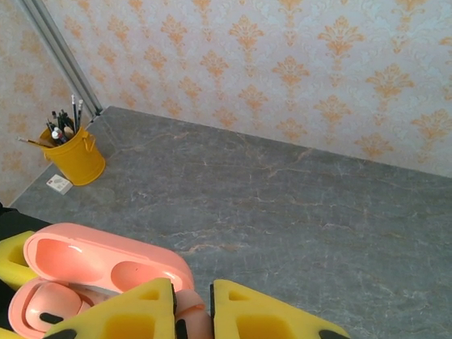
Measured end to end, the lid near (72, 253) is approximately 5.8 centimetres.
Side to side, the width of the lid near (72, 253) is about 1.9 centimetres.
